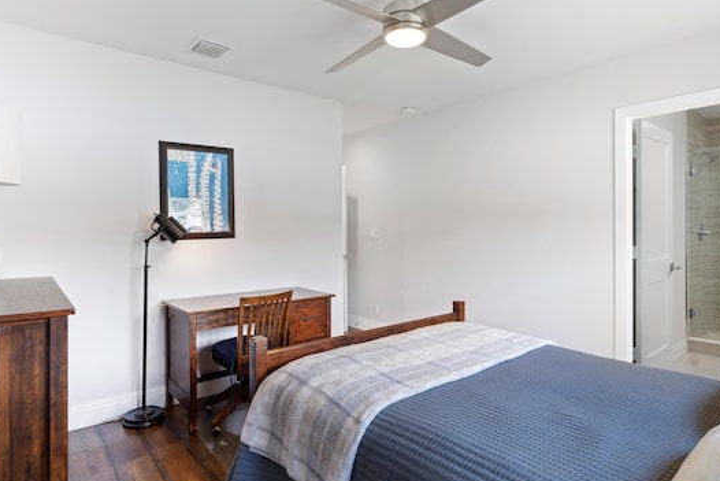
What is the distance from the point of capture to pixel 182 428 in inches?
108

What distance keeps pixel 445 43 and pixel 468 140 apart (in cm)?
199

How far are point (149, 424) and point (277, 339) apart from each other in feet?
3.20

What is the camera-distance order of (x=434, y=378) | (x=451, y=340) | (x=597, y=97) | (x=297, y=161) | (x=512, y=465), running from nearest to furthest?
(x=512, y=465)
(x=434, y=378)
(x=451, y=340)
(x=597, y=97)
(x=297, y=161)

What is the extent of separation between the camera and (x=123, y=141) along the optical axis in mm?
2920

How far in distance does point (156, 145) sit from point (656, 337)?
14.1 ft

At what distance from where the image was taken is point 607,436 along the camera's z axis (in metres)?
1.20

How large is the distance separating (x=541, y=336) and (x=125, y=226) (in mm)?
3369

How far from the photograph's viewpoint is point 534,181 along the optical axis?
3.67 meters

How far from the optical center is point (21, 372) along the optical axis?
4.44ft

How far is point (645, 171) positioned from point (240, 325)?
3279 mm

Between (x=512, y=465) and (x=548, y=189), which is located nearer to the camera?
(x=512, y=465)

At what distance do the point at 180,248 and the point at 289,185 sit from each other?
1109 millimetres

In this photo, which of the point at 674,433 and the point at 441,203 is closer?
the point at 674,433

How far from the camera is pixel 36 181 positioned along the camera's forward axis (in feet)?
8.56

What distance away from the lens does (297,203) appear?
388 cm

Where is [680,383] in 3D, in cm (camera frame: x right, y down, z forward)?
(121, 54, 164)

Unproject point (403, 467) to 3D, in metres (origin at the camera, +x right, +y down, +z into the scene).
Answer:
(0.12, 0.62, 1.17)

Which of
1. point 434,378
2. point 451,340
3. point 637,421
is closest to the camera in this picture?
point 637,421

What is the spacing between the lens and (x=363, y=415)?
1.33m

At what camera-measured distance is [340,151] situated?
4186mm

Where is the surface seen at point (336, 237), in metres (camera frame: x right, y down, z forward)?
(-0.24, -0.03, 4.17)
